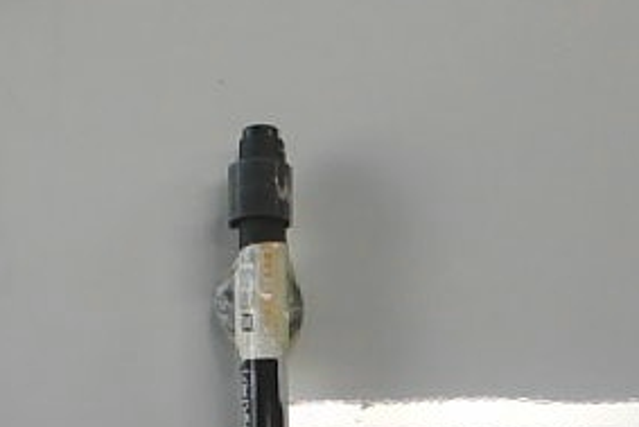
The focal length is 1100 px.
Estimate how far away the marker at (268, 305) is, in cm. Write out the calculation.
Real size: about 2.8 cm
Opposite edges: (220, 309), (301, 303)
Apparent size = sqrt((301 - 220)^2 + (309 - 303)^2) = 81 px
Depth = focal length * real size / apparent size = 1100 * 2.8 / 81 = 38.0 cm
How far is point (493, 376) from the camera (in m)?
0.378
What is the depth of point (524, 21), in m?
0.401
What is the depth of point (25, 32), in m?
0.397
